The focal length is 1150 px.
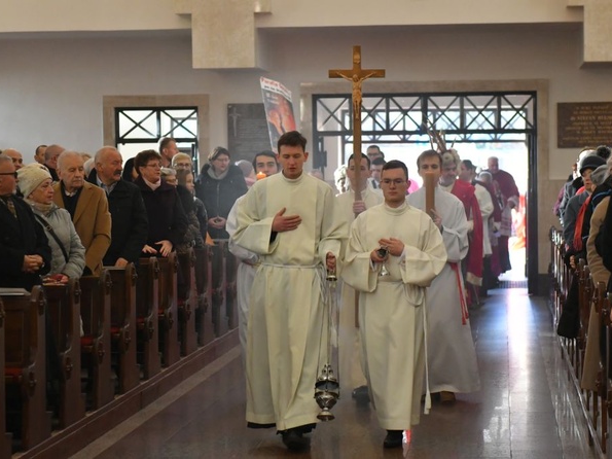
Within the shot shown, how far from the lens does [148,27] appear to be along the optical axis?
16.5 metres

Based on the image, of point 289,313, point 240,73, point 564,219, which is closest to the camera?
point 289,313

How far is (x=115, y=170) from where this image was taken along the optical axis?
9.30m

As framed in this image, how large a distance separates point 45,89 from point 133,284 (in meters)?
10.2

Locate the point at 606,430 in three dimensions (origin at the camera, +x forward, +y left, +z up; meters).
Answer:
(6.74, -1.76, -1.18)

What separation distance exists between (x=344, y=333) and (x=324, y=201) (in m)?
1.93

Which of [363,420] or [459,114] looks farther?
[459,114]

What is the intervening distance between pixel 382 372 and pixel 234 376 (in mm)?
3179

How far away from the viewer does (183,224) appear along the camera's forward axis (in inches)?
409

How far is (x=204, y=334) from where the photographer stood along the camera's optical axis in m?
11.1

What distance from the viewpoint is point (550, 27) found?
16509 millimetres

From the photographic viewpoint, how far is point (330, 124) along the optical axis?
18559mm

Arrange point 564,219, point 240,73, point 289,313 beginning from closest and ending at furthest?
point 289,313 < point 564,219 < point 240,73

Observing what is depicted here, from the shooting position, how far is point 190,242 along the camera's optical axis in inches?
420

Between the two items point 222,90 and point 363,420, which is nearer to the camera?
point 363,420

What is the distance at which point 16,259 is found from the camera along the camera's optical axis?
7059 mm

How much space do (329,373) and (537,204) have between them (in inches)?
428

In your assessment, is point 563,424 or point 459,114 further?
point 459,114

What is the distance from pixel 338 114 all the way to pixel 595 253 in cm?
1075

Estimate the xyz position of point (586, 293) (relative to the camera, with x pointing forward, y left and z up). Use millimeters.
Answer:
(8096, -1974, -452)

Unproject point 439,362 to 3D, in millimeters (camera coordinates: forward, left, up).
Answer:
(9114, -1057, -1053)

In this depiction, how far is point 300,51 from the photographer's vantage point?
17643 millimetres

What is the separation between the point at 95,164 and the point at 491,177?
9739mm
